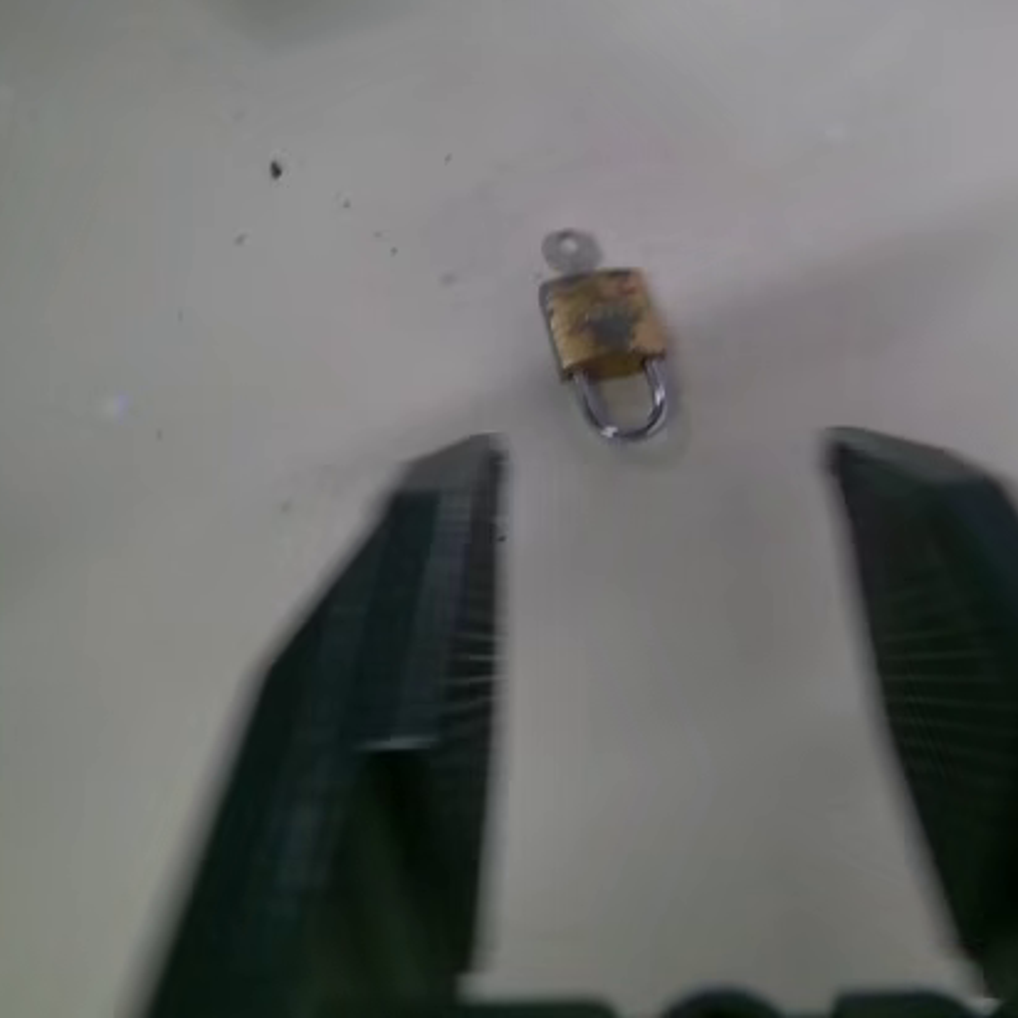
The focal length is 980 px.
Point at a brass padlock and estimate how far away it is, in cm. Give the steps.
Location: (606, 332)
Edge pixels: (560, 368), (665, 339)
Apparent span = sqrt((665 - 560)^2 + (368 - 339)^2) = 109 px
True span: about 2.4 cm
Distance from the camera = focal length * true span / apparent span = 980 * 2.4 / 109 = 21.6 cm
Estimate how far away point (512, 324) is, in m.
0.222
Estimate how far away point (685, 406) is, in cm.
21.5
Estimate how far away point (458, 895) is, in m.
0.072
